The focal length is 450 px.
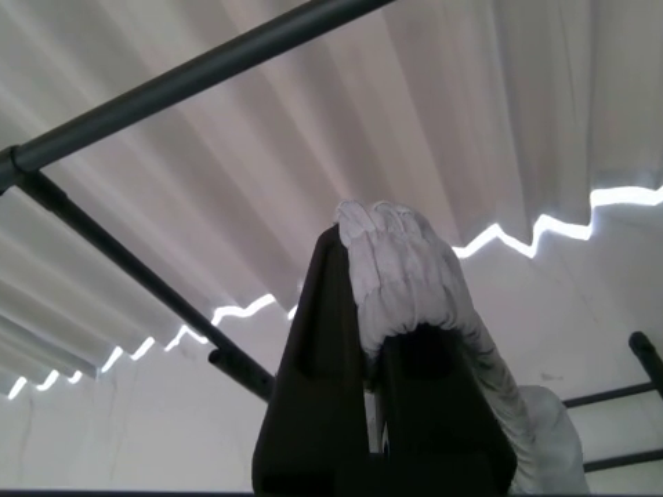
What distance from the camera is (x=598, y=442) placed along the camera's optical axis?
1045mm

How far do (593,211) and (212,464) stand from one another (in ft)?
4.634

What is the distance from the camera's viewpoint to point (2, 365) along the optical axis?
173.6 centimetres

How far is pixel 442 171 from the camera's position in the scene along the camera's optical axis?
125.3 centimetres

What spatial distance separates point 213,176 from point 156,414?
3.044 ft

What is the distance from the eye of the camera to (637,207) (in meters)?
1.350

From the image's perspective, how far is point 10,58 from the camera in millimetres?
903

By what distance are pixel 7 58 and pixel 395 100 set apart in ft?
2.796

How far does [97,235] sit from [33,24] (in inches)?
25.94

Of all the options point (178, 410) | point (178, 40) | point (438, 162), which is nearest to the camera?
point (178, 40)

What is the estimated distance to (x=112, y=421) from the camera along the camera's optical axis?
1.619 m

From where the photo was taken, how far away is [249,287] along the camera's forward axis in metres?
1.504

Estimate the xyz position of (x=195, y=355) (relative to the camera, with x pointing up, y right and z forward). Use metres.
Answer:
(-0.402, -0.509, 1.658)

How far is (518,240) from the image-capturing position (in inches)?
56.09

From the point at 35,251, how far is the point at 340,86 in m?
1.032

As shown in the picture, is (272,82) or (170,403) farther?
(170,403)

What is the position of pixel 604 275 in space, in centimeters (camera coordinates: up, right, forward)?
(-7.6, 76.5, 127.0)

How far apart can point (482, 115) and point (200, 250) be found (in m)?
0.883

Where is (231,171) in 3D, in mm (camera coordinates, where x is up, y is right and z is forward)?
(206, -268, 1194)

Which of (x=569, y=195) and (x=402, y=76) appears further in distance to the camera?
(x=569, y=195)

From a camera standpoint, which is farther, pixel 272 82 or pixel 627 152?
pixel 627 152

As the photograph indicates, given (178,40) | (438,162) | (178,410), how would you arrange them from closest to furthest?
(178,40) < (438,162) < (178,410)

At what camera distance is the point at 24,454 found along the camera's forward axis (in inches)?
66.18
